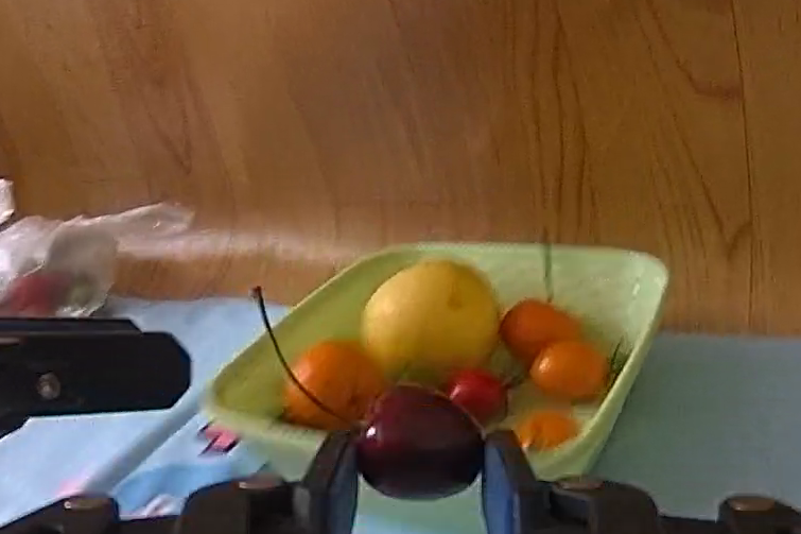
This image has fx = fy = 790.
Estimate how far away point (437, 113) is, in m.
0.457
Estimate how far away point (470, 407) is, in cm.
34.9
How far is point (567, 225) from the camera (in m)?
0.459
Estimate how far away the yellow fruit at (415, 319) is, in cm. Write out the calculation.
True size: about 6.6 cm
Edge pixels: (361, 317), (499, 323)
Apparent size = sqrt((499 - 361)^2 + (323 - 317)^2) = 138 px
Distance from the camera = focal length * true size / apparent size = 790 * 6.6 / 138 = 37.8 cm
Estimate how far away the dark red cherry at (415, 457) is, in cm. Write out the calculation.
True size: about 2.1 cm
Edge pixels: (390, 497), (451, 403)
Apparent size = sqrt((451 - 390)^2 + (497 - 403)^2) = 112 px
Distance from the camera = focal length * true size / apparent size = 790 * 2.1 / 112 = 14.8 cm
